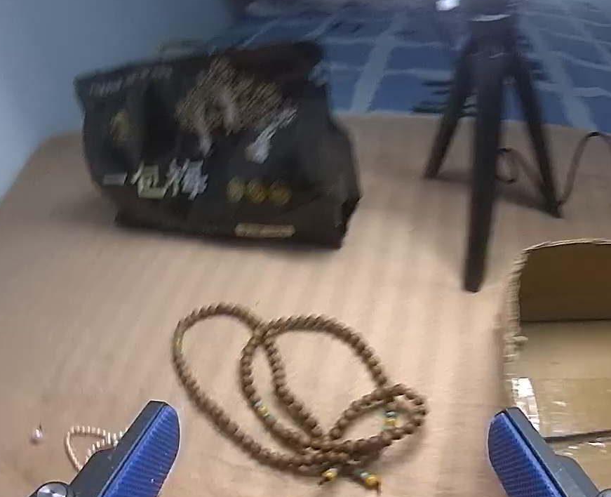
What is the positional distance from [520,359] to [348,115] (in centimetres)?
35.4

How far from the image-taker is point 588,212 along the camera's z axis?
12.33 inches

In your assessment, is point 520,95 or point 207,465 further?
point 520,95

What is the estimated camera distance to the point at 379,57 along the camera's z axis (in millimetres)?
652

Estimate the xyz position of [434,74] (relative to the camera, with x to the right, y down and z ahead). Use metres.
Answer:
(0.186, -0.259, 0.581)

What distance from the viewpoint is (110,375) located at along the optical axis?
276 mm

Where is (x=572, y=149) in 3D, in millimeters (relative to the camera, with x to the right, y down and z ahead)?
(275, -110, 380)

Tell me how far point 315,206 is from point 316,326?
0.084 metres

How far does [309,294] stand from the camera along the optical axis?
299mm

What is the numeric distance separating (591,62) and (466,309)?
648mm

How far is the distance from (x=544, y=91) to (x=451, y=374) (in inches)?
18.70

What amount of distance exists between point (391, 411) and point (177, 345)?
0.151 m

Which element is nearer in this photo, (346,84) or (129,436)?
(129,436)

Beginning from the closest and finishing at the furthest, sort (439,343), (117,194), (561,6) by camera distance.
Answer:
1. (439,343)
2. (117,194)
3. (561,6)

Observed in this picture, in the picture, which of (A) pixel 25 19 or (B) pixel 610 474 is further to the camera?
(A) pixel 25 19

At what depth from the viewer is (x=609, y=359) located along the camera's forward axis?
0.208m

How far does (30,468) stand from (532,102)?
430 mm

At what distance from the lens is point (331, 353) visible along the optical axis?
261 mm

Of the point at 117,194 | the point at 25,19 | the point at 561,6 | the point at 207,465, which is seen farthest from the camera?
the point at 561,6

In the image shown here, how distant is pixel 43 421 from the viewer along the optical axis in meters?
0.254

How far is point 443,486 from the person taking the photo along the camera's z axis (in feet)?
0.614

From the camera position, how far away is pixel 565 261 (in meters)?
0.209

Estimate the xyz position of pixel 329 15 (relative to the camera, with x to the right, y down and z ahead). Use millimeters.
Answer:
(49, -547, 908)
